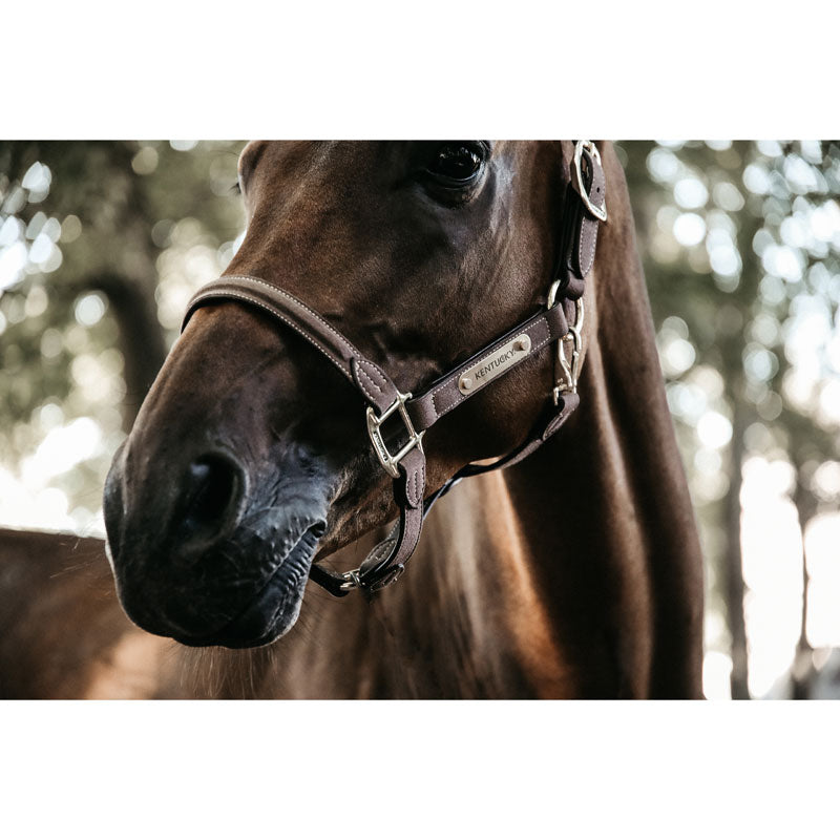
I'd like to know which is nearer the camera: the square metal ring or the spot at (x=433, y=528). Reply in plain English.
Going with the square metal ring.

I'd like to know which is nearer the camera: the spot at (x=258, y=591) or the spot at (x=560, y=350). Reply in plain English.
Going with the spot at (x=258, y=591).

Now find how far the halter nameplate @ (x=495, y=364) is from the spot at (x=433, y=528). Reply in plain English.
Roughly 287 millimetres in a straight line.

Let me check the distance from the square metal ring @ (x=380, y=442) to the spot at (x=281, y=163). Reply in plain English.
About 217 millimetres.

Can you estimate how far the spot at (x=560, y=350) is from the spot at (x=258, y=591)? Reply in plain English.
Somewhere around 300 millimetres.

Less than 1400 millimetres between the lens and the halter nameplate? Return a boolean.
True

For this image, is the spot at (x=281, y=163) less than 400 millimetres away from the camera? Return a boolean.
False

